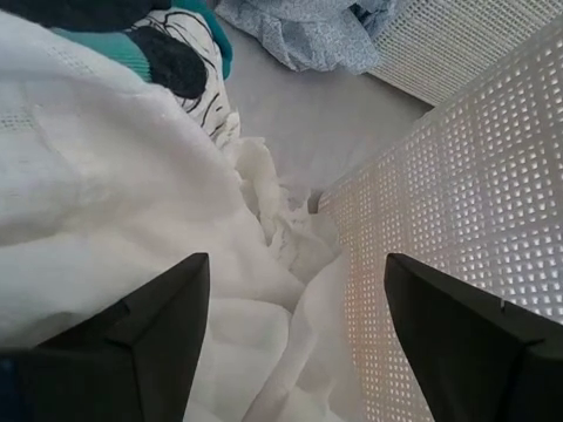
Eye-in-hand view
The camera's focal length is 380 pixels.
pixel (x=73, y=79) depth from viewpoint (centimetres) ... 9.3
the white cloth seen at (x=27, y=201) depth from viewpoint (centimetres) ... 8.9
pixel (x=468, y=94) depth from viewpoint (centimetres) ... 18.0
